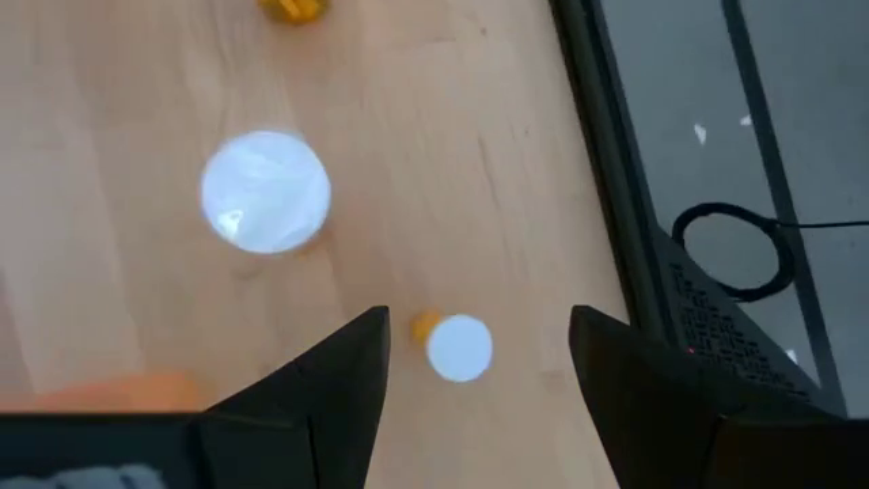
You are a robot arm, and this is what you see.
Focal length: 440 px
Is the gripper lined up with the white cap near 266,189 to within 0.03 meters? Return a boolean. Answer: False
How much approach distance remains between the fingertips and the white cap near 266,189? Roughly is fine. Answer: 0.06 meters.
